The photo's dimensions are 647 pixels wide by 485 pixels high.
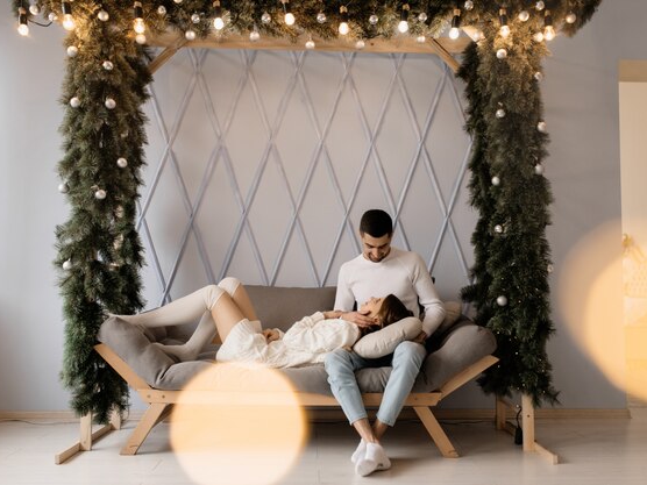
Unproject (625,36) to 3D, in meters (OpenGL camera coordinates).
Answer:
(1.72, 1.18, -3.64)

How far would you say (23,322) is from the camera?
136 inches

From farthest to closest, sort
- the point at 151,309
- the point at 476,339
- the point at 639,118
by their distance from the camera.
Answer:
1. the point at 639,118
2. the point at 151,309
3. the point at 476,339

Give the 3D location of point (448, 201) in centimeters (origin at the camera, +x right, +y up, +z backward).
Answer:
(71, 23, -363)

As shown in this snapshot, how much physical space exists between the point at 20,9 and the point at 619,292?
331 centimetres

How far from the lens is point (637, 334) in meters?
5.69

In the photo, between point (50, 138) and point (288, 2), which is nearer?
point (288, 2)

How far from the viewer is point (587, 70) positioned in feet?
11.9

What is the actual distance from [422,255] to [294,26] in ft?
4.66

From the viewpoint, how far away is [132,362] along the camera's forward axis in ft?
8.81

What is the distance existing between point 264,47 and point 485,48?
3.89ft

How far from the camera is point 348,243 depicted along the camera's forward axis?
3.61 m

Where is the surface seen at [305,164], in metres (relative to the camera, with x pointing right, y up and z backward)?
(-0.10, 0.44, -3.63)

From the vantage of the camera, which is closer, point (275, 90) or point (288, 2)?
point (288, 2)

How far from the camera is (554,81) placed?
11.9 ft

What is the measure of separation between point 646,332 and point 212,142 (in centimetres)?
427

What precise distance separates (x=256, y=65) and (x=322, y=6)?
0.78m

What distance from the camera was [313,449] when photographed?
2.86m

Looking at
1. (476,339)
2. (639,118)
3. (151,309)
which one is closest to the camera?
(476,339)

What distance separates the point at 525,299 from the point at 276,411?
1219 millimetres

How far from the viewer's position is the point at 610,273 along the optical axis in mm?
3578

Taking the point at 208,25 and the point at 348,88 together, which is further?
the point at 348,88

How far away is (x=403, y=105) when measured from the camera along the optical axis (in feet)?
11.9
